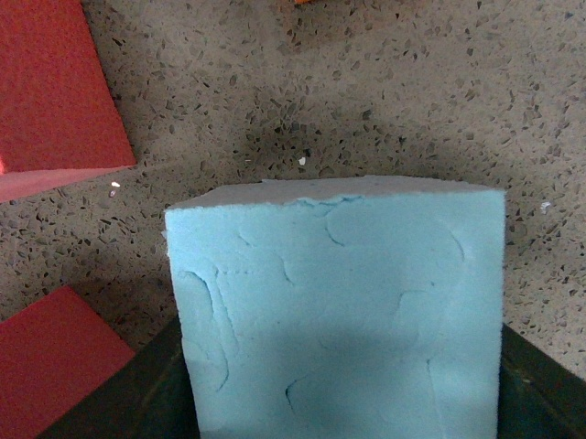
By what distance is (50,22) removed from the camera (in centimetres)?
8.3

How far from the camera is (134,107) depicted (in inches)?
4.42

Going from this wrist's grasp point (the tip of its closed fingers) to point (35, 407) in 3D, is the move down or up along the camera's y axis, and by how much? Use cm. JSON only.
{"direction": "down", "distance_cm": 2.3}

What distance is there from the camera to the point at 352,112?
0.116m

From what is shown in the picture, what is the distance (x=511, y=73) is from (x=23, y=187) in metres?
0.144

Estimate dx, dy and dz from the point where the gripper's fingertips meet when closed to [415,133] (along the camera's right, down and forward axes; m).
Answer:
(0.029, -0.048, 0.016)

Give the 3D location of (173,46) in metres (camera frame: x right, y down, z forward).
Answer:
(-0.036, -0.055, 0.111)

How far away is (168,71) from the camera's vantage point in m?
0.112

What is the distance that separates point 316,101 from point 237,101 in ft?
0.081

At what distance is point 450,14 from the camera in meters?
0.114

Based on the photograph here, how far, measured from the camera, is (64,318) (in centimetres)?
11.0

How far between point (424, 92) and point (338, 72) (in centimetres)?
2.9

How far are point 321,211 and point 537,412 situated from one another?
0.049 meters

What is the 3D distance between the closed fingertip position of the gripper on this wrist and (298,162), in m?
0.042

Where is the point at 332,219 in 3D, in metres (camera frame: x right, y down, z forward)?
(0.007, -0.001, 0.062)

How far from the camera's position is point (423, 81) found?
11.6 centimetres

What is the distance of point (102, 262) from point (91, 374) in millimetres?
35

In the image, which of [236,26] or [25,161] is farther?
[236,26]

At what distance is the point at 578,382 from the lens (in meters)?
0.066

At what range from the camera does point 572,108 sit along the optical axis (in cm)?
12.0

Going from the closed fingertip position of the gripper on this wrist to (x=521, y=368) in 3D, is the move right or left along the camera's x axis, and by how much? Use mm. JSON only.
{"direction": "right", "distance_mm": 32}

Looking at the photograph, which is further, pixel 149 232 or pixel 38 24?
pixel 149 232

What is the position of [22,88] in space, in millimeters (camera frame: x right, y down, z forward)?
(-50, -25, 67)

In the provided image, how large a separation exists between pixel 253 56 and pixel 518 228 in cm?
10.6
